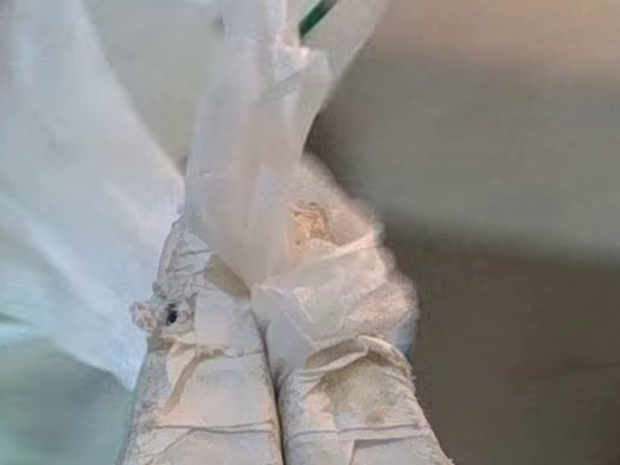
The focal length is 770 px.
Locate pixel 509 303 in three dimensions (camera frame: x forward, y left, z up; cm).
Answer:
(67.7, -16.4, -6.1)

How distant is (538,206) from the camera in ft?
2.229

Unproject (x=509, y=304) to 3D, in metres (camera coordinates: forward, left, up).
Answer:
(0.677, -0.164, -0.061)

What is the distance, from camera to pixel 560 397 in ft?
2.198

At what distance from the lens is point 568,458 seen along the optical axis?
667 millimetres

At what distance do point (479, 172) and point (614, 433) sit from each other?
24.0cm

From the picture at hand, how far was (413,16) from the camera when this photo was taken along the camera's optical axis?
0.695m

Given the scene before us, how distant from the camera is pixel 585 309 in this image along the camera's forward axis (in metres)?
0.672

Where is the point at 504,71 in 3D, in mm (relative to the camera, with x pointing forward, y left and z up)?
(687, -160, 135)

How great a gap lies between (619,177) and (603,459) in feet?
0.760

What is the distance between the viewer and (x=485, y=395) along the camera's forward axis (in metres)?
0.675

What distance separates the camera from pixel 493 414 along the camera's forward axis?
26.54 inches

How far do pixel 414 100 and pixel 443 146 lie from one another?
0.048 metres

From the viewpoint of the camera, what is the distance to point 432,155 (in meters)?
0.688

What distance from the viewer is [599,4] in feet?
2.248
